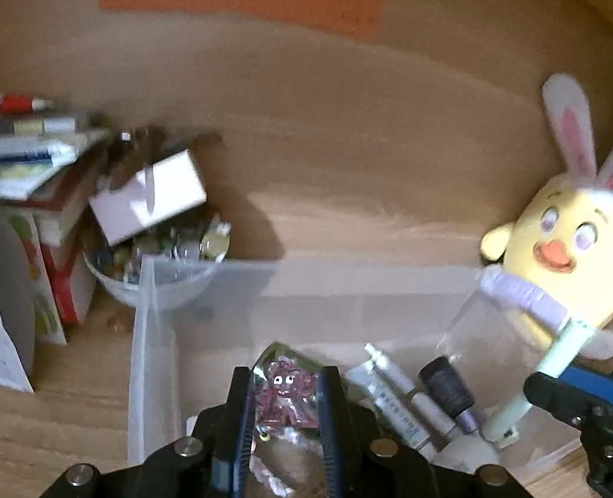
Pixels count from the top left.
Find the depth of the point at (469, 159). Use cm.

Approx. 32.2cm.

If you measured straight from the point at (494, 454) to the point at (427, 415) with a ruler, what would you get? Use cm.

Approx. 5.5cm.

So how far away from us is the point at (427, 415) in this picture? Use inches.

Approx. 8.4in.

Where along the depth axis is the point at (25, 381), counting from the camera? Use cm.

Approx. 16.7cm.

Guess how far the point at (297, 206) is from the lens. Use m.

Approx. 0.319m.

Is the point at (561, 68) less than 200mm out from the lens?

No.

